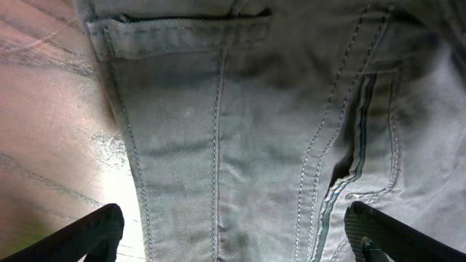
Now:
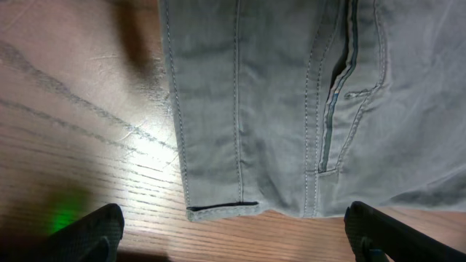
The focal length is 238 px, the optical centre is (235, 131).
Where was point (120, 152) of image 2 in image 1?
hidden
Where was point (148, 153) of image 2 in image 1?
hidden
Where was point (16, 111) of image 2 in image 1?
out of view
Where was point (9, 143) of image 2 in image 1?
out of view
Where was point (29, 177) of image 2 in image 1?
out of view
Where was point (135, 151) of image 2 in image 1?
hidden
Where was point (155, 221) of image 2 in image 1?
out of view
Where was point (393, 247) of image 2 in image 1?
on the gripper
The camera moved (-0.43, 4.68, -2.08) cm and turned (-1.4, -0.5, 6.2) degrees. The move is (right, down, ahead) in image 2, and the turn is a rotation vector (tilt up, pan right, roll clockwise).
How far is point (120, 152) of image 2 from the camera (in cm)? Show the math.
In image 1: hidden, so can't triangulate
Depth: about 15.6 cm
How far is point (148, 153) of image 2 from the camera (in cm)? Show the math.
In image 1: hidden, so can't triangulate
Depth: about 16.1 cm
